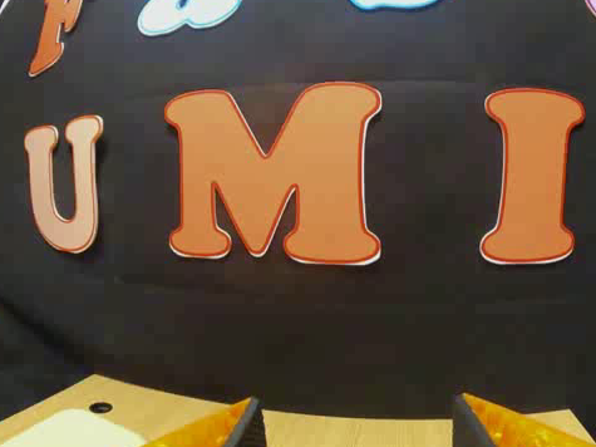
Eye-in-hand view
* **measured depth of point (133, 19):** 0.650 m
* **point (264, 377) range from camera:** 0.697 m
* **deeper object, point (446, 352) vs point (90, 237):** point (90, 237)
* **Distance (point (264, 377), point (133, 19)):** 0.818 m
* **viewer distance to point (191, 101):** 0.617 m
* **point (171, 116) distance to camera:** 0.631 m
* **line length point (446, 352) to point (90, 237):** 0.692 m
